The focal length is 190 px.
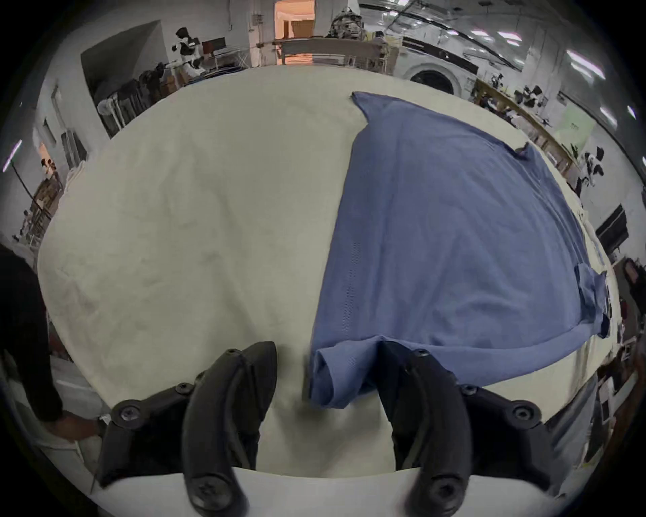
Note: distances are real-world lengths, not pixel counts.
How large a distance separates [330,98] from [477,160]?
27.6 cm

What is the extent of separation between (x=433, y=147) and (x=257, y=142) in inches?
9.29

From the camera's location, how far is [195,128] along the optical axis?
0.706 ft

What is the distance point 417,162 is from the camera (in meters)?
0.198

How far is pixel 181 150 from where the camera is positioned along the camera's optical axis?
0.187 meters

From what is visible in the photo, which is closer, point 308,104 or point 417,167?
point 417,167

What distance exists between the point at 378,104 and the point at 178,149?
13.56 inches

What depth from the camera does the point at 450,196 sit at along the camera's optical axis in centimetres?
18.6

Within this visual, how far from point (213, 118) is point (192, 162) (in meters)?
0.133

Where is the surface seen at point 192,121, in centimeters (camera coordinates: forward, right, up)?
(23.0, -23.3, 24.4)

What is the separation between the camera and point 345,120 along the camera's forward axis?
0.742 ft

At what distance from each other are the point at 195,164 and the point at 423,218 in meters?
0.263

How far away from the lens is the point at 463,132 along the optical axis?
252 mm

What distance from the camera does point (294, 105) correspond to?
0.247m

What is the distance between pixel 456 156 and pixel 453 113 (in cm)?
30.5

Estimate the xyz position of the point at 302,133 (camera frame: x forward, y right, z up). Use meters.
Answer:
(0.204, -0.025, 0.155)

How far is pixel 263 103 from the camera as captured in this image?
0.253 metres

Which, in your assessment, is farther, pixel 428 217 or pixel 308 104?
pixel 308 104

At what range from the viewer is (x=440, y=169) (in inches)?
7.78

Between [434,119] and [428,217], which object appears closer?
[428,217]

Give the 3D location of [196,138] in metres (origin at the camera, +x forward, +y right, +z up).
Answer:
(0.200, -0.181, 0.172)
